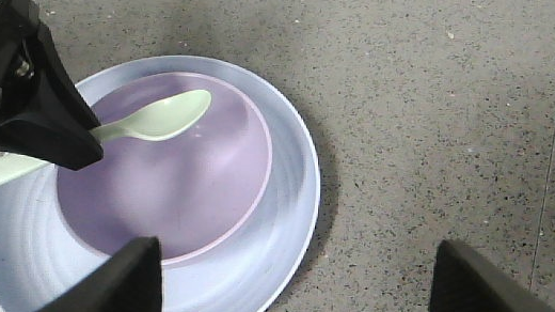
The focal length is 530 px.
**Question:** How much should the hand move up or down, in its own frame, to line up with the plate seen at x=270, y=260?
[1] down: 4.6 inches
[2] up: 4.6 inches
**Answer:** 1

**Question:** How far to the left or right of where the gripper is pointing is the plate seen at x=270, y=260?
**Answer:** Left: 0.7 inches

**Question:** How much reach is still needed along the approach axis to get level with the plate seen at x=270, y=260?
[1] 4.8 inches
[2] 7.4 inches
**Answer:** 2

